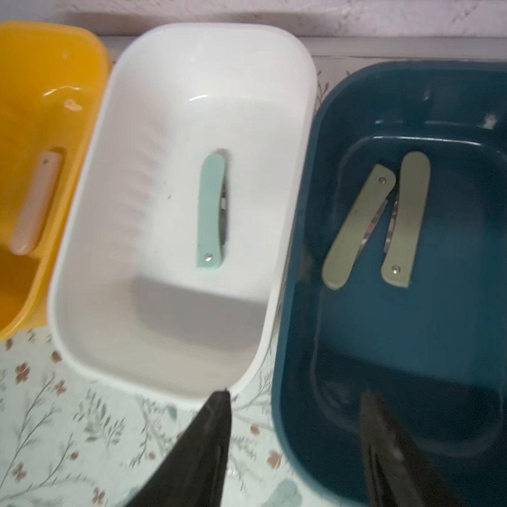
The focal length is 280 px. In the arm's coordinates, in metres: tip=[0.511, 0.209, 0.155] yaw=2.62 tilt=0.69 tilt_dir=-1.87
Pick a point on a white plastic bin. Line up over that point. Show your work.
White plastic bin: at (161, 326)
Where the gripper would land: (325, 355)
Gap right in the image ≈ -0.144 m
Gap up in the image ≈ 0.018 m
Image right, in the arm's axes = (cos(yaw), sin(yaw)) = (cos(2.62), sin(2.62)) = (-0.867, 0.498)
Image up, in the arm's axes = (-sin(yaw), cos(yaw)) = (-0.498, -0.867)
Move = gap right × image right + gap up × image up = -0.144 × (-0.867, 0.498) + 0.018 × (-0.498, -0.867) = (0.116, -0.087) m
Goal = tip + move = (0.511, 0.209) + (0.116, -0.087) = (0.627, 0.122) m
Length of the move = √(0.116² + (-0.087)²) = 0.145 m
Lined up already (within 0.02 m)? 0.145 ≥ 0.02, so no
